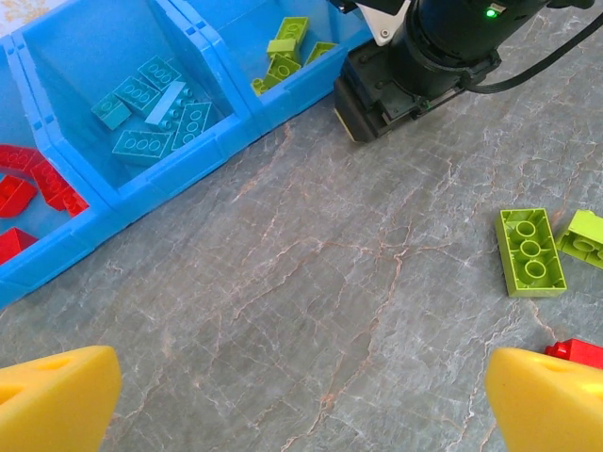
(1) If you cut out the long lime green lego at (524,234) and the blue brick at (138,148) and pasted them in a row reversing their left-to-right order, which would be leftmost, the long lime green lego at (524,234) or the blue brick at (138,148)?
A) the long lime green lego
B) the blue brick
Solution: A
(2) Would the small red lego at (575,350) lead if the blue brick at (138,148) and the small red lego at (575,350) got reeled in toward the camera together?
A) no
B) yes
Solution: B
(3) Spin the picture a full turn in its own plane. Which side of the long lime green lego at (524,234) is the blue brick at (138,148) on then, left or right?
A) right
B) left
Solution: B
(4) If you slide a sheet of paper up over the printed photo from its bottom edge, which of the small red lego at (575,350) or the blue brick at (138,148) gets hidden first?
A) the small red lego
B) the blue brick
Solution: A
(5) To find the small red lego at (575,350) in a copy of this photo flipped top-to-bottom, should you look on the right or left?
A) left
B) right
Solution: B
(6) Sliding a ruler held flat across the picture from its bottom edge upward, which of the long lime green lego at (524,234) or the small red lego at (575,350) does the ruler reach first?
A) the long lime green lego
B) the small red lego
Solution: B
